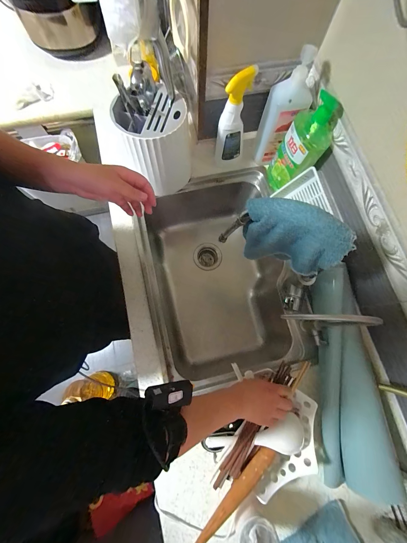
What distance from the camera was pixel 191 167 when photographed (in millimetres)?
714

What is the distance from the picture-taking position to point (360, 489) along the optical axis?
0.479 m

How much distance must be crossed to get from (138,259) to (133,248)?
33 mm

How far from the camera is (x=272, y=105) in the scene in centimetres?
55.6

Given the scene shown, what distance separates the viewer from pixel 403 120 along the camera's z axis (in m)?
0.398

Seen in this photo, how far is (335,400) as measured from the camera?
0.550 metres

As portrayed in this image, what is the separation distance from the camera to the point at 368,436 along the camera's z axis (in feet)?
1.626

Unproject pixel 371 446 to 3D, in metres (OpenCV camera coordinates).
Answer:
(0.353, 0.369, 0.487)

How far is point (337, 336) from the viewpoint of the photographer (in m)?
0.580

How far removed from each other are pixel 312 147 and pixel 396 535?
83.9cm

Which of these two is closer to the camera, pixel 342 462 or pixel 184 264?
pixel 342 462

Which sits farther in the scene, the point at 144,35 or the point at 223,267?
the point at 223,267

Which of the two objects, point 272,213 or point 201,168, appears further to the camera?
point 201,168

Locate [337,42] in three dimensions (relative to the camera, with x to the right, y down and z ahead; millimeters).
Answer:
(270, -462, 467)

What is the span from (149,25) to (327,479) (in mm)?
1183

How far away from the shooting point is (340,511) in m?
0.511

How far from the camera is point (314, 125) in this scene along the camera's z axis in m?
0.525

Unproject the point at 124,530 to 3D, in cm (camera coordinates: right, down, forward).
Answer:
(-28.5, 92.8, 82.9)

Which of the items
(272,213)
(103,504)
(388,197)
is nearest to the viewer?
(272,213)

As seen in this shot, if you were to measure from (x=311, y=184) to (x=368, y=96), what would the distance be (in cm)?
20.3

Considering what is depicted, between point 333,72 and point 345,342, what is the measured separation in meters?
0.610

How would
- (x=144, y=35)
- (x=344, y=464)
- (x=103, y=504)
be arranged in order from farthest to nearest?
(x=103, y=504) > (x=144, y=35) > (x=344, y=464)

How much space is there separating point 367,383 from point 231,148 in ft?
2.242
